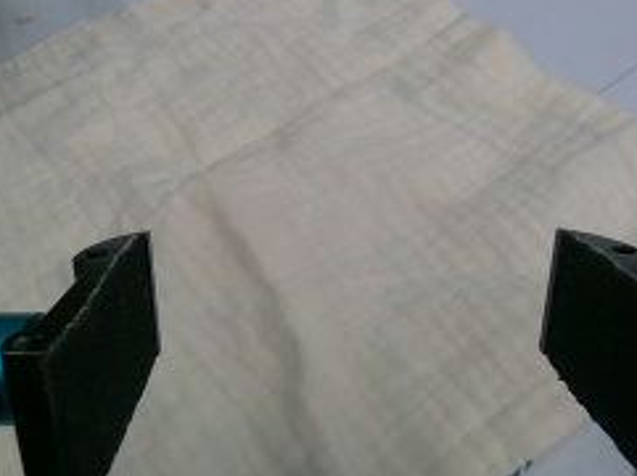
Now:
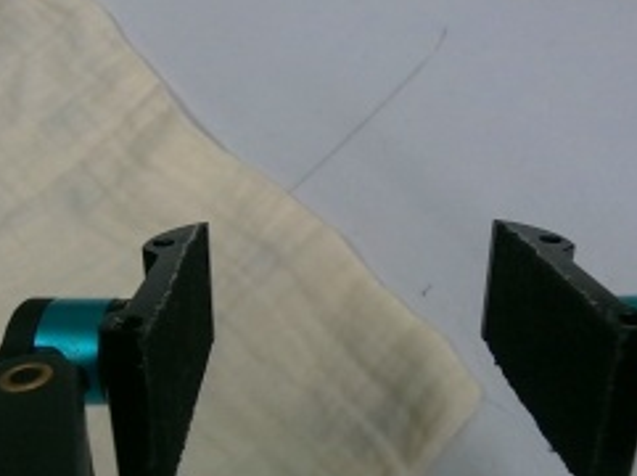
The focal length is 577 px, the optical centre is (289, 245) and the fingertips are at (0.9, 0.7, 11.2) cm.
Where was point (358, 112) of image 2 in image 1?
out of view
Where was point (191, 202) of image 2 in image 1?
[507, 94]
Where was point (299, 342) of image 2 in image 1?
[621, 195]
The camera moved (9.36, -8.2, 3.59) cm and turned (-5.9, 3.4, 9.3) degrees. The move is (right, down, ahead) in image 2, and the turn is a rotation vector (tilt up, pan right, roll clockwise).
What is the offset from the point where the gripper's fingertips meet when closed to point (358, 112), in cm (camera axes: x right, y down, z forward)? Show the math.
Match in image 1: out of view, so can't triangulate
Depth by eye ≈ 19.6 cm
Right of the camera = (x - centre x) · depth / focal length = (358 - 289) · 19.6 / 577 = 2.3 cm
Down from the camera = (y - centre y) · depth / focal length = (112 - 245) · 19.6 / 577 = -4.5 cm
From the fingertips = (right, down, depth) - fingertips = (2.3, -4.5, 19.6) - (0.9, 0.7, 11.2) = (1.4, -5.2, 8.4) cm
If I closed now, would that point be between the fingertips? no
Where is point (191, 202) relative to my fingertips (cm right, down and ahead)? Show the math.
Match in image 1: (507, 94)
Lens distortion: small
Corrected for the turn = (507, 94) rotated by (5.9, -3.4, -9.3) degrees = (444, 1)
Disparity in x = 444 - 191 = 253 px
Pixels from centre = 444 - 289 = 155 px
Depth = (focal length · move right - pixels from centre · move ahead) / disparity = (577 · 9.36 - 155 · 3.59) / 253 = (5400.72 - 556.45) / 253 = 4844.27 / 253 = 19.1 cm
Right of the camera = (x - centre x) · depth / focal length = (191 - 289) · 19.1 / 577 = -3.2 cm
Down from the camera = (y - centre y) · depth / focal length = (202 - 245) · 19.1 / 577 = -1.4 cm
From the fingertips = (right, down, depth) - fingertips = (-3.2, -1.4, 19.1) - (0.9, 0.7, 11.2) = (-4.1, -2.1, 7.9) cm
If I closed now, would that point be between the fingertips? no
